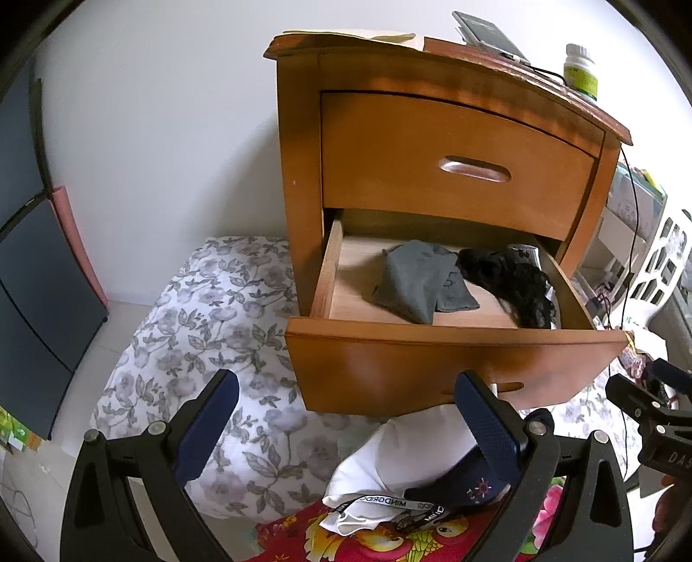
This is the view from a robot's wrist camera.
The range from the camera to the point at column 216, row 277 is 63.3 centimetres.
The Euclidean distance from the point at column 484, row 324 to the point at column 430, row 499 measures 22.5 centimetres.
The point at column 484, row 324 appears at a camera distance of 31.5 centimetres.
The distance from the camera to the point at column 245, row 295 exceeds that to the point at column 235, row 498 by 30.6 centimetres.
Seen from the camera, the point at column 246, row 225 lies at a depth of 77.1 centimetres.
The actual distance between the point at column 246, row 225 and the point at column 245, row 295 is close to 29.8 centimetres.
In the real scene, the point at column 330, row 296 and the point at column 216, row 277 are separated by 45.8 centimetres, point to point.
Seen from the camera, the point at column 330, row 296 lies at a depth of 30.9 centimetres.
